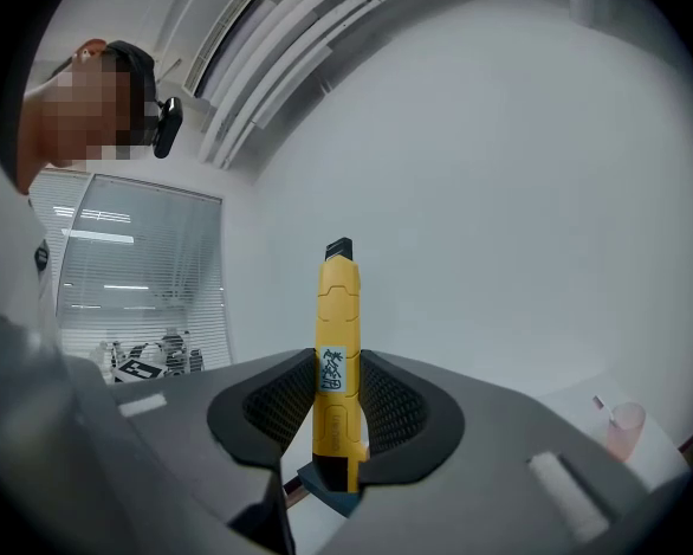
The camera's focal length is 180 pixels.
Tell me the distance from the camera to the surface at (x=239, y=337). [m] 0.803
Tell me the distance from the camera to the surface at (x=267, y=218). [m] 0.923
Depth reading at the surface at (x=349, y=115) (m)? 0.585
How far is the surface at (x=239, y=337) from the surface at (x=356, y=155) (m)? 0.983
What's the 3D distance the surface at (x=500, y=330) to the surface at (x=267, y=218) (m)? 1.096
